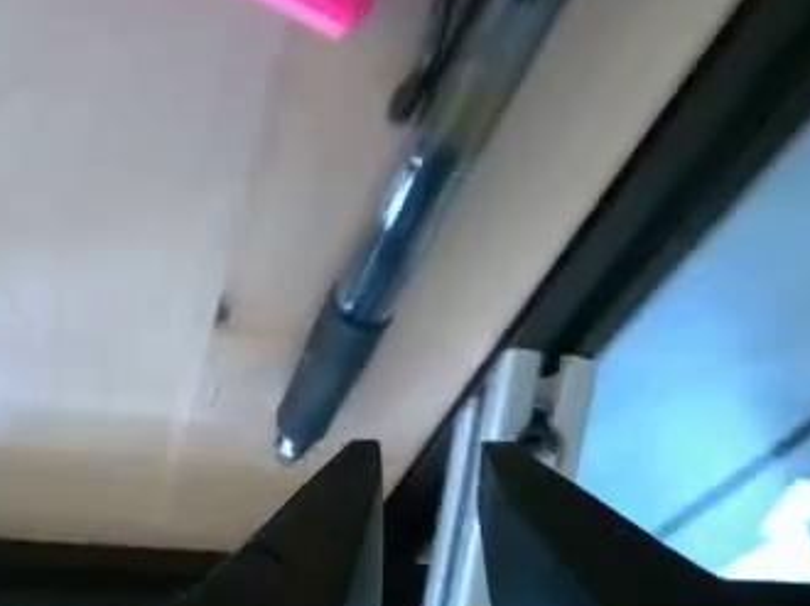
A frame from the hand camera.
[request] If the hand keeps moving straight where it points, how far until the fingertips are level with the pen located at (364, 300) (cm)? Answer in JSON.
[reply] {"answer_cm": 2.5}
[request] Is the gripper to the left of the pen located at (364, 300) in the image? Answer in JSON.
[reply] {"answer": false}
